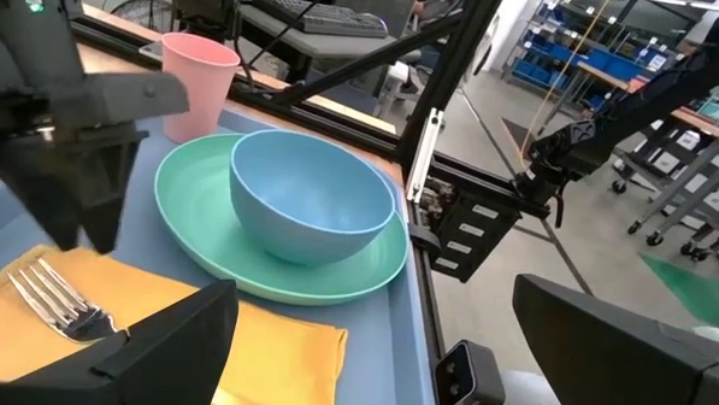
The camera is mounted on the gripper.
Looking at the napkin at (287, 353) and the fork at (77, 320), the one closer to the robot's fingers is the napkin.
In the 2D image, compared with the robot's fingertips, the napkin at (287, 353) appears lower.
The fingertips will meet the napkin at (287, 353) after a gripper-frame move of 1.8 inches left, 5.2 inches down and 5.4 inches forward.
